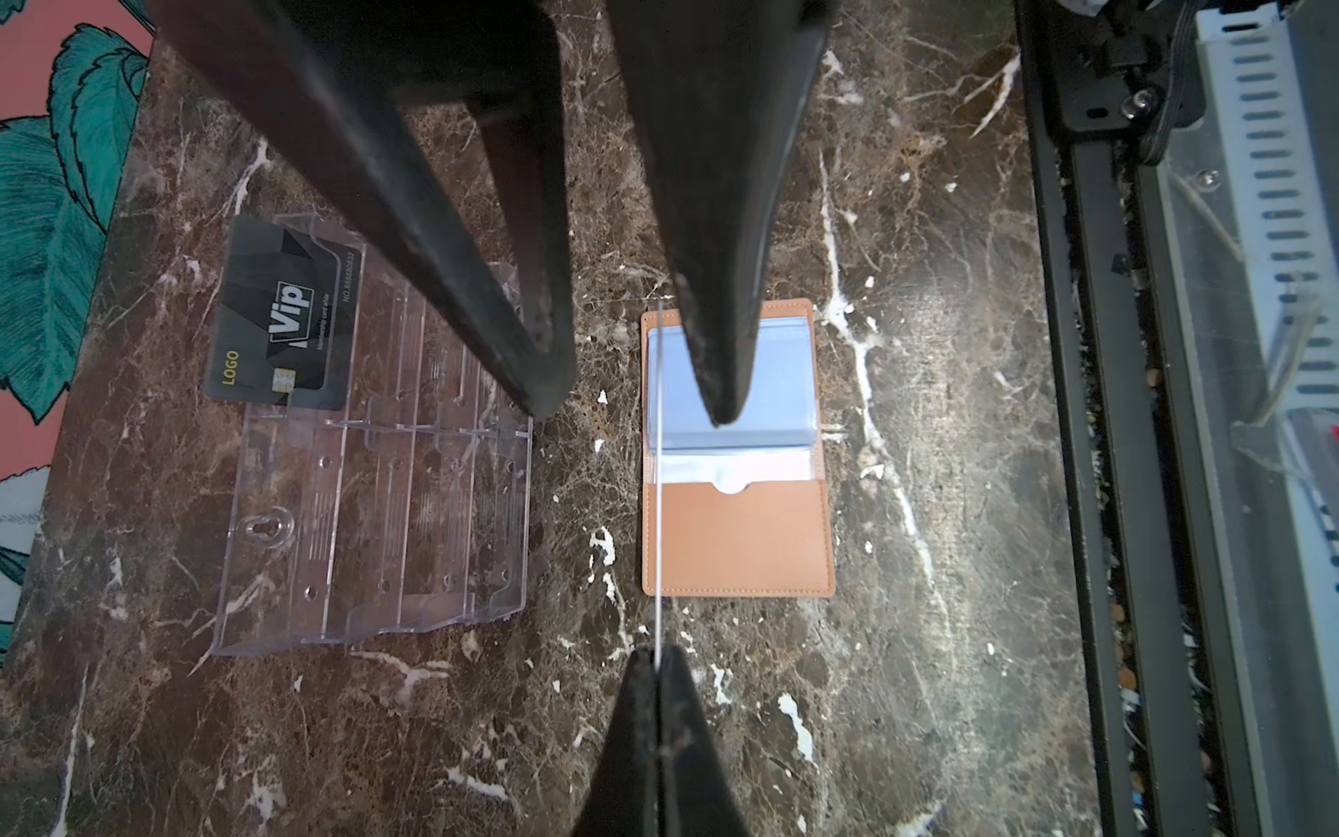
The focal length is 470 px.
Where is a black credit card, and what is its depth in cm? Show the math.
Position in the image: (281, 358)
Edges: (273, 403), (302, 233)
Apparent size = √((302 - 273)² + (403 - 233)²) = 172 px
Physical size ≈ 8.6 cm
Depth = focal length · physical size / apparent size = 470 · 8.6 / 172 = 23.5 cm
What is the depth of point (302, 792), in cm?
29.1
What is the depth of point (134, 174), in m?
0.411
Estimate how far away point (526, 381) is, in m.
0.098
